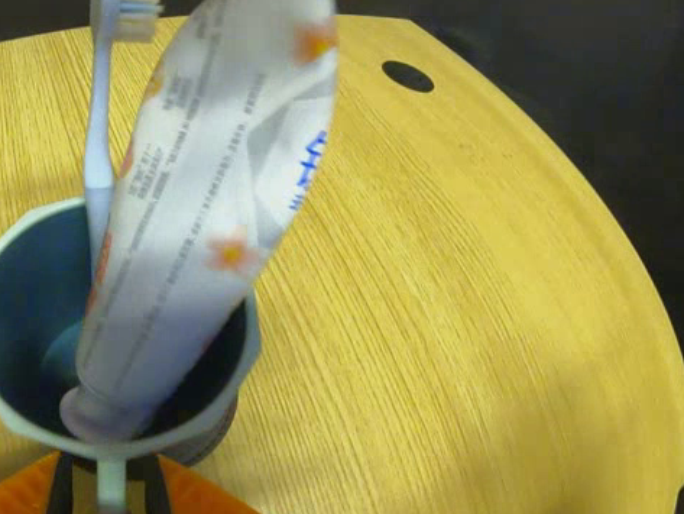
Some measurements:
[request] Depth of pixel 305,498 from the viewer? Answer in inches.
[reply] Approximately 9.2 inches
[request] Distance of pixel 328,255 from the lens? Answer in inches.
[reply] Approximately 13.1 inches
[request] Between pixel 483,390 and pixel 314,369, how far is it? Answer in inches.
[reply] Approximately 5.4 inches
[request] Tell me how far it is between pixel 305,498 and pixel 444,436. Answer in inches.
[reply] Approximately 4.2 inches
